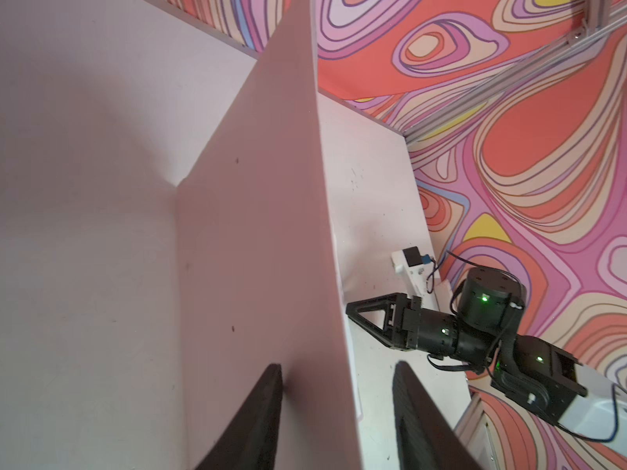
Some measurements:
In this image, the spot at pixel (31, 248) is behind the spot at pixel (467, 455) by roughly 166 mm.
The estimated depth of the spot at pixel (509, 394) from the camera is 313 mm.
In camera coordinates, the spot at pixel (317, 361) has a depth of 90 mm.
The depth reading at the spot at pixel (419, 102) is 698 mm.
